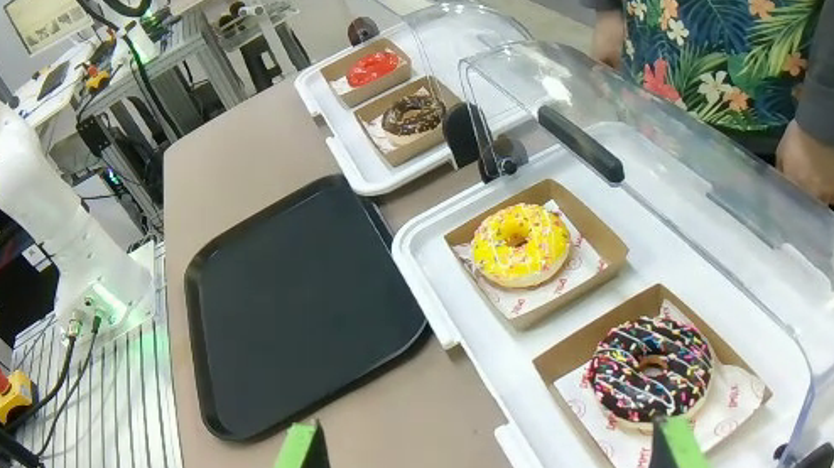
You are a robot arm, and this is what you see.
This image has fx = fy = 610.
### right or left: where does the yellow donut have to go to get to the black tray at (301, 304)?
Options: left | right
left

### width of the yellow donut more than 13 centimeters?
Options: Yes | No
No

